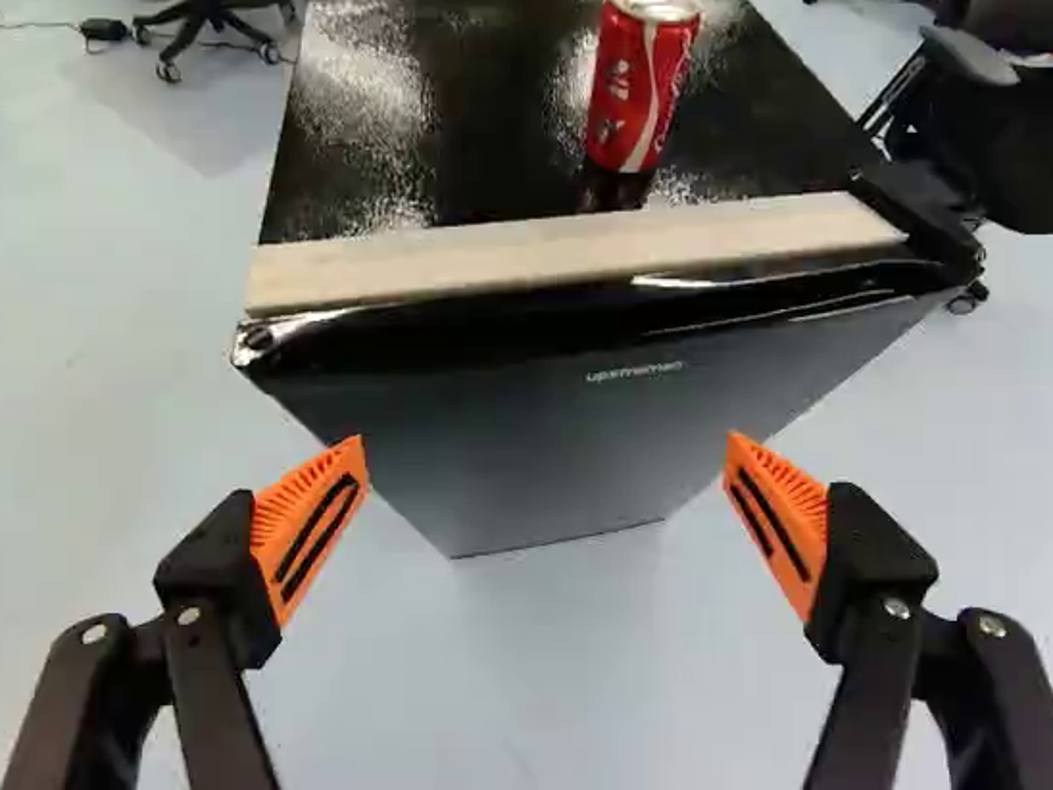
spatial distance the red drink can to the black fridge - 25.4 centimetres
the pale strip depth value - 28.9 centimetres
less depth (the red drink can vs the black fridge) - the red drink can
the pale strip major axis length - 41.8 centimetres
